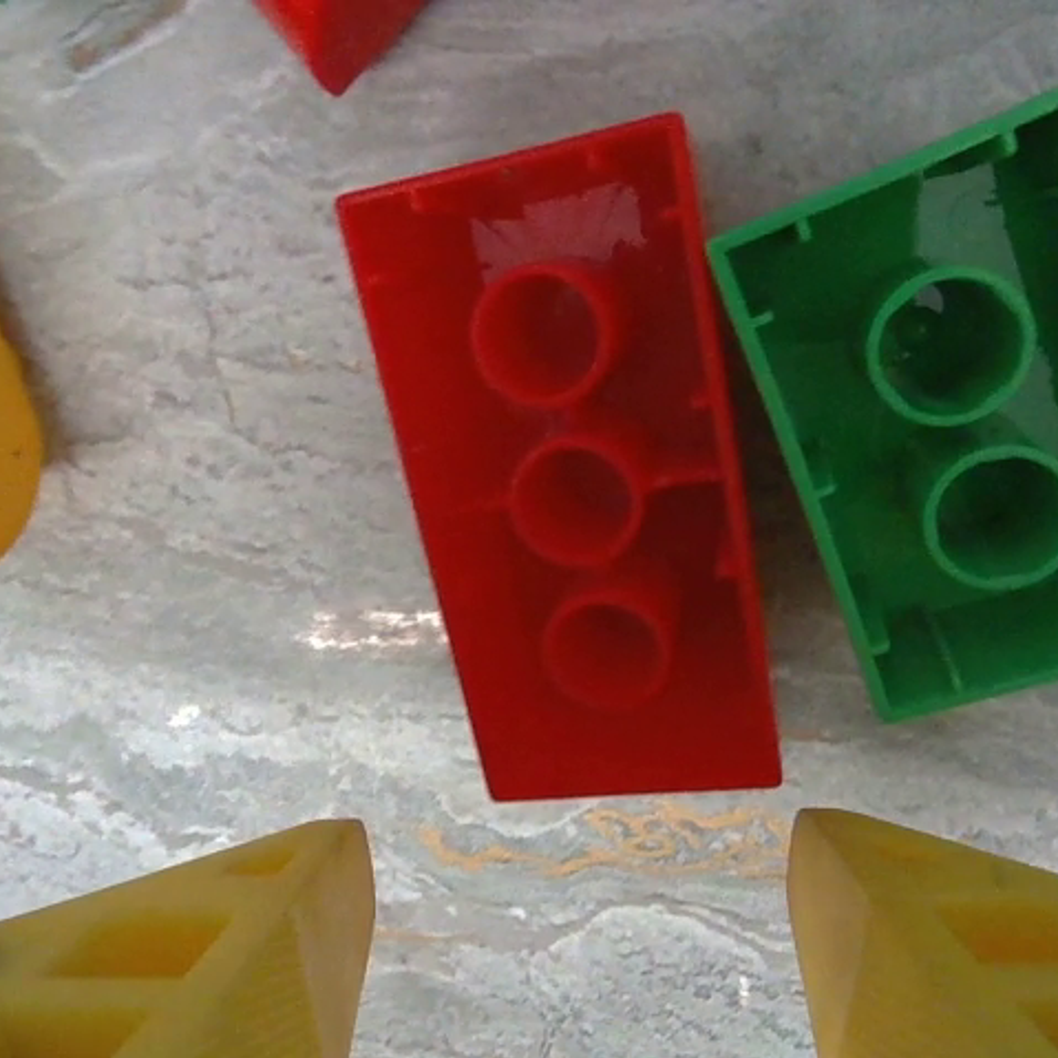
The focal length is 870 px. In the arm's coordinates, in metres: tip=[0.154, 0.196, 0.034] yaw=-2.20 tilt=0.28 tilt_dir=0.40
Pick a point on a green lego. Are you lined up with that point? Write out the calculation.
Green lego: at (979, 398)
Spot straight below the gripper: (623, 743)
Gap right in the image ≈ 0.036 m
Gap up in the image ≈ 0.049 m
Image right, in the arm's axes = (cos(yaw), sin(yaw)) = (cos(-2.20), sin(-2.20)) = (-0.589, -0.808)
Image up, in the arm's axes = (-sin(yaw), cos(yaw)) = (0.808, -0.589)
Move = gap right × image right + gap up × image up = 0.036 × (-0.589, -0.808) + 0.049 × (0.808, -0.589) = (0.018, -0.058) m
Target = tip + move = (0.154, 0.196) + (0.018, -0.058) = (0.172, 0.138) m
Distance to move = √(0.018² + (-0.058)²) = 0.061 m
Lined up (within 0.02 m)? 0.061 ≥ 0.02, so no
